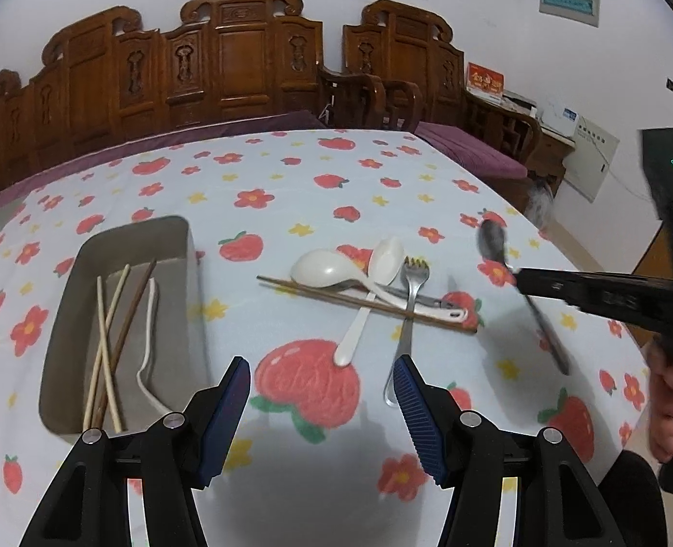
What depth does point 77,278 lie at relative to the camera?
19.6cm

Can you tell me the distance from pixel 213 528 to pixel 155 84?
54.23 inches

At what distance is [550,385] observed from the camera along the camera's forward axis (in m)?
0.218

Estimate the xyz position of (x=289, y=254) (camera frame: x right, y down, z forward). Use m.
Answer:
(-0.050, -0.020, 0.311)

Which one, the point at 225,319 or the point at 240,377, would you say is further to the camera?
the point at 225,319

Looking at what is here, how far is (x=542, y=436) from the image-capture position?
59mm

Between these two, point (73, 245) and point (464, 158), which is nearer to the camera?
point (73, 245)

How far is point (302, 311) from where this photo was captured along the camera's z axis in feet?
0.845

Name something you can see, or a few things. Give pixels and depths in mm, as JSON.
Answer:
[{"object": "brown chopstick", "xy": [363, 303], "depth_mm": 264}, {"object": "white ladle", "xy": [323, 272], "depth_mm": 271}, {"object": "white spoon", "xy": [384, 261], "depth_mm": 299}, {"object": "thin white utensil", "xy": [149, 341], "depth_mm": 199}, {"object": "grey tray", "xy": [81, 296], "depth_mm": 198}, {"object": "metal fork", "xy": [410, 296], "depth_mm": 280}]

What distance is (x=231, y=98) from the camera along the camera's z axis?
1.028m

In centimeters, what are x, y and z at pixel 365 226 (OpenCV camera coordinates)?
(3.6, -5.8, 36.4)

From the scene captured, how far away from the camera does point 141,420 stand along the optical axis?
16.2 cm

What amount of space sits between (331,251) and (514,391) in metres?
0.216

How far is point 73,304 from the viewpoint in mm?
182

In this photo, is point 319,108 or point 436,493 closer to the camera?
point 436,493

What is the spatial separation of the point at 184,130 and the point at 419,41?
119.0 centimetres

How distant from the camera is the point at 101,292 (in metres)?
0.230

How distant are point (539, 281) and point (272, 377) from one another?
0.203m
